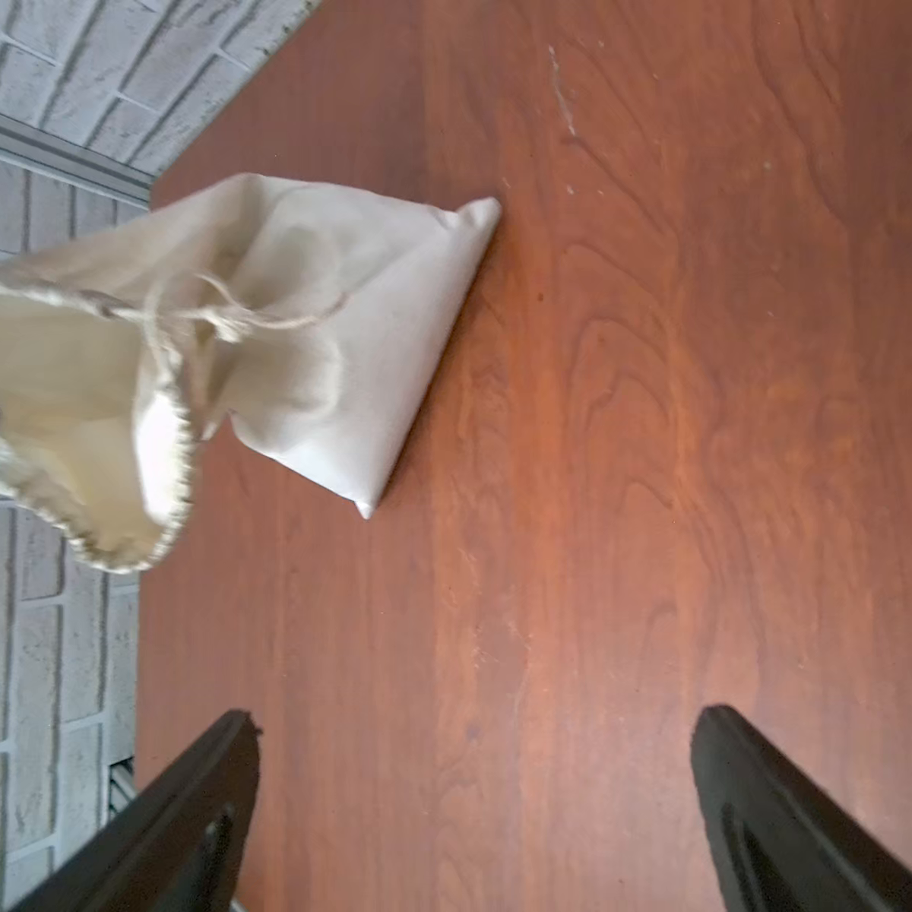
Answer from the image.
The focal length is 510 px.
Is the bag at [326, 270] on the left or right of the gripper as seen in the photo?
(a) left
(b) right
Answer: (a)
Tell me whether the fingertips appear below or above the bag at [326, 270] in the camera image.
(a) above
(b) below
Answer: (b)
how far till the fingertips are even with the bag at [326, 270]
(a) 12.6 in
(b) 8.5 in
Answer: (b)
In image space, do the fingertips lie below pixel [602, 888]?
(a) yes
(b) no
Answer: (b)
